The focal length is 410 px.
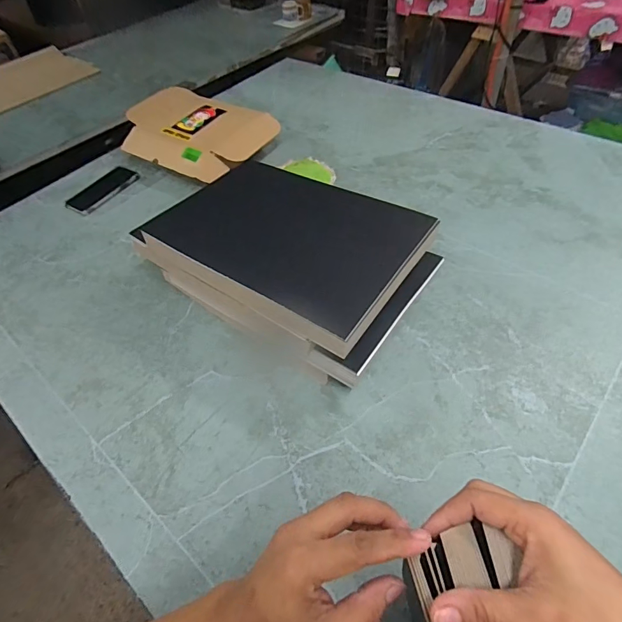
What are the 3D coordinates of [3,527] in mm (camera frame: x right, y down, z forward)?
(-1102, 776, 1454)

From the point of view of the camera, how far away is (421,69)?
58.49 inches

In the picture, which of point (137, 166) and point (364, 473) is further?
point (137, 166)

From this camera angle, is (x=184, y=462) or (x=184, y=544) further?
(x=184, y=462)

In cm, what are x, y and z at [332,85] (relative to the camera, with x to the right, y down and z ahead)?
(7.1, -72.9, 131.3)

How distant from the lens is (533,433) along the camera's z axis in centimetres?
53.6

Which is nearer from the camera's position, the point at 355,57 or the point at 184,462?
the point at 184,462

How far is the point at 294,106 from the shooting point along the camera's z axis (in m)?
1.243

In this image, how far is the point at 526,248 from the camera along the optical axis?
0.752 m

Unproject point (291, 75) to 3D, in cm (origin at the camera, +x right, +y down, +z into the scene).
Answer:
(-6.6, -80.2, 138.0)

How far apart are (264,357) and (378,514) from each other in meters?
0.401

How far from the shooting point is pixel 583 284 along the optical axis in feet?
2.264

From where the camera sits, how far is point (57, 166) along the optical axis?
1543 millimetres

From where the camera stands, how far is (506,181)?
892 millimetres

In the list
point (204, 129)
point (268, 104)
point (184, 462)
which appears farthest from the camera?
point (268, 104)

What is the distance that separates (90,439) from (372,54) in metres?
2.542

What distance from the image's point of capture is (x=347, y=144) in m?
1.049

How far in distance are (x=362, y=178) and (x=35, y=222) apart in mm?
789

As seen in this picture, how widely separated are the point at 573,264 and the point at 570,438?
33.7cm

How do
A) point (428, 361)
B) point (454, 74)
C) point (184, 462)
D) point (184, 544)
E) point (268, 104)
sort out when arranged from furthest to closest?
point (454, 74), point (268, 104), point (428, 361), point (184, 462), point (184, 544)

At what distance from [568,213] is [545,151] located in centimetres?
24.8

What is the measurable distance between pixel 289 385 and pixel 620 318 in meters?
0.529

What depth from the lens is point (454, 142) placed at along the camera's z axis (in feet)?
3.259
